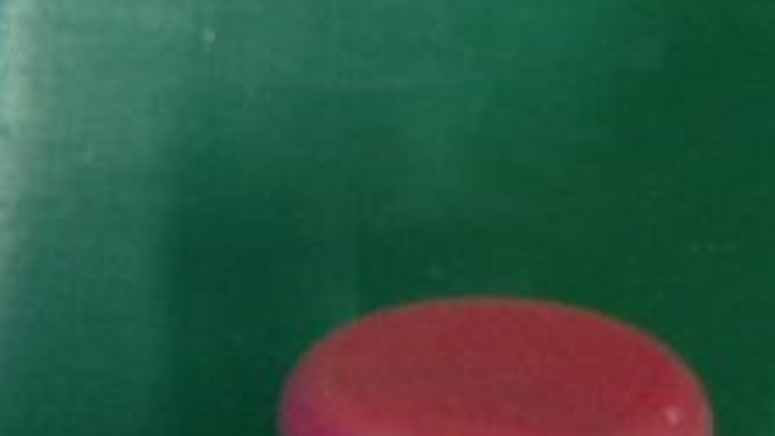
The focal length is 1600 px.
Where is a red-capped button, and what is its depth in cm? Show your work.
Position in the image: (496, 427)
Endpoints: (281, 425), (710, 425)
Size in pixels = 710 - 281 = 429 px
Physical size ~ 3.7 cm
Depth = focal length * physical size / size in pixels = 1600 * 3.7 / 429 = 13.8 cm
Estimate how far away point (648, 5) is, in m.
0.177
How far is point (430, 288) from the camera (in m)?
0.179
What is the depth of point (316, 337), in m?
0.178
